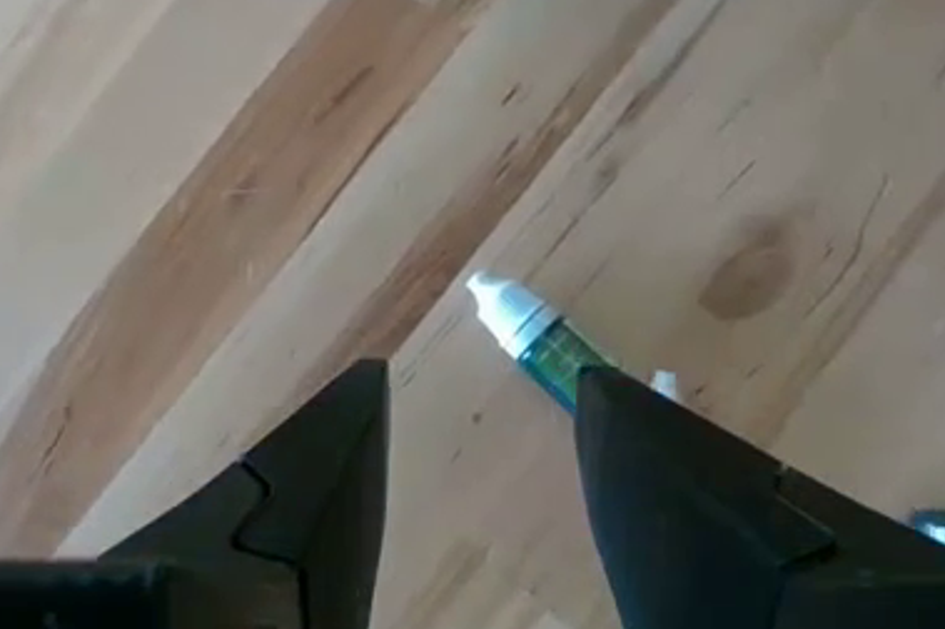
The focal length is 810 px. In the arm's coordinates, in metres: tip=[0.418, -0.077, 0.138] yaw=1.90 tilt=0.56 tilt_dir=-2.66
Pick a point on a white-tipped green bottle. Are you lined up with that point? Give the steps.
White-tipped green bottle: at (539, 338)
Spot straight below the gripper: (500, 418)
Gap right in the image: about 0.011 m
Gap up in the image: about 0.022 m
Image right, in the arm's axes = (cos(yaw), sin(yaw)) = (cos(1.90), sin(1.90)) = (-0.323, 0.946)
Image up, in the arm's axes = (-sin(yaw), cos(yaw)) = (-0.946, -0.323)
Move = gap right * image right + gap up * image up = 0.011 * (-0.323, 0.946) + 0.022 * (-0.946, -0.323) = (-0.024, 0.003) m
Goal = tip + move = (0.418, -0.077) + (-0.024, 0.003) = (0.394, -0.074) m
Distance to move = sqrt((-0.024)^2 + 0.003^2) = 0.024 m
Lined up (within 0.02 m)? 0.024 >= 0.02, so no
